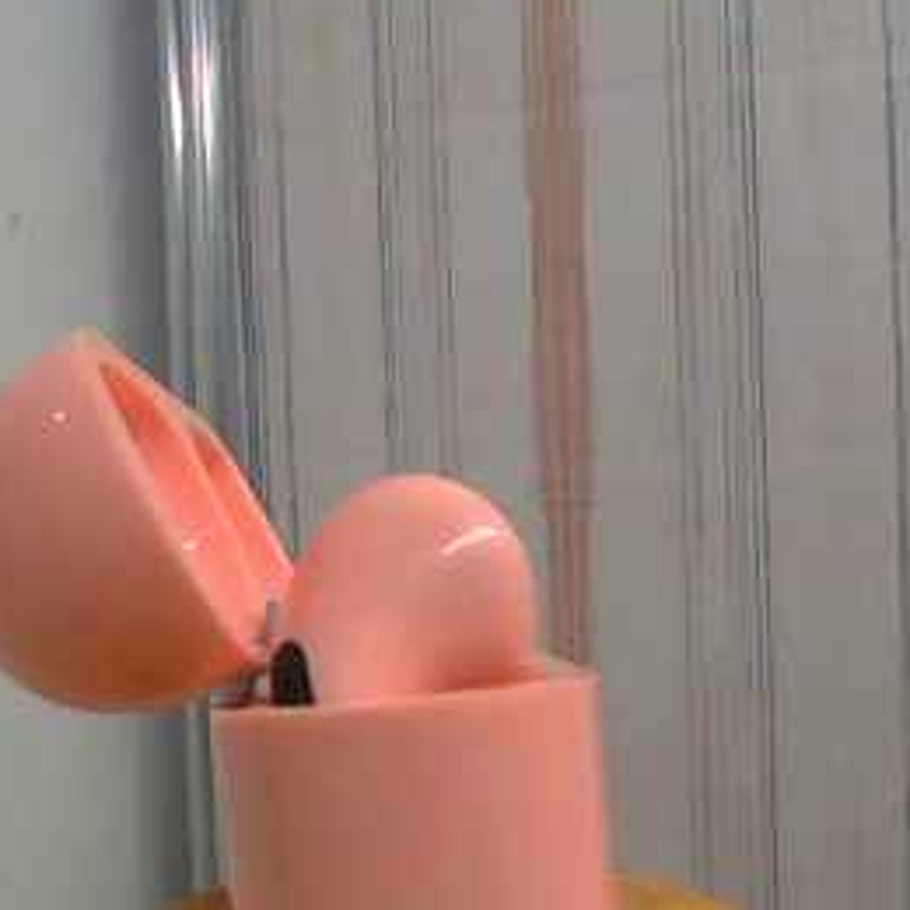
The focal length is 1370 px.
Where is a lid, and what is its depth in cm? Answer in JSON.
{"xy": [110, 561], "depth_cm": 7.3}
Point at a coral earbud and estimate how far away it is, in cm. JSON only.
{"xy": [407, 603], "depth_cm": 7.6}
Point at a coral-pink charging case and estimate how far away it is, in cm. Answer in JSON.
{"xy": [414, 841], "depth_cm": 6.9}
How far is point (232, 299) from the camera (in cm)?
93.1
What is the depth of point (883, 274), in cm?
73.3
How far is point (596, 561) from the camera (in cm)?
81.5
